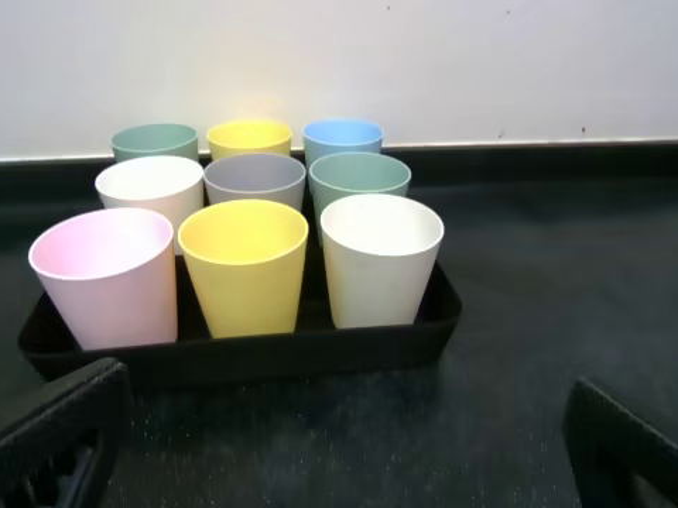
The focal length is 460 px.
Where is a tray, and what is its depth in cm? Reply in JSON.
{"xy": [304, 352], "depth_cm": 28.7}
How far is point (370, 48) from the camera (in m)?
0.480
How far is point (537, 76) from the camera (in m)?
0.509
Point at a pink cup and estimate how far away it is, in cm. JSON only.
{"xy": [108, 275], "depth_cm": 24.4}
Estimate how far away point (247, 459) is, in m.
0.250
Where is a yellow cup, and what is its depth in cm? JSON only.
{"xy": [246, 265], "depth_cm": 25.5}
